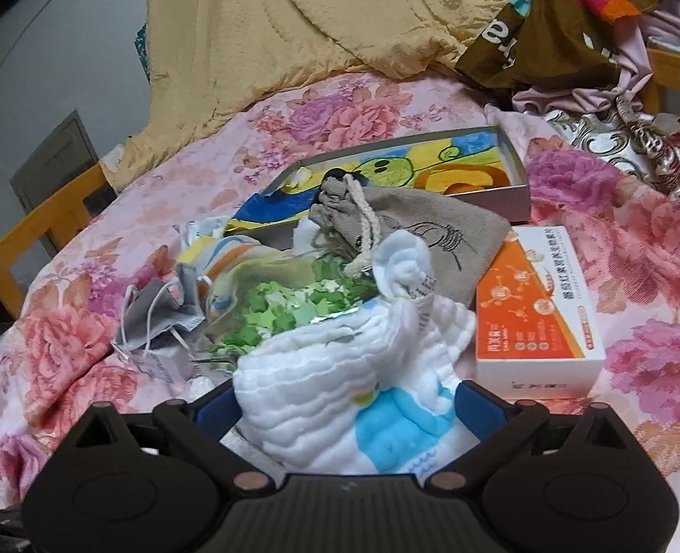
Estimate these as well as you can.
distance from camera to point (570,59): 32 centimetres
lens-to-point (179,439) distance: 7 centimetres
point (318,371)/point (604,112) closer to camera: point (318,371)
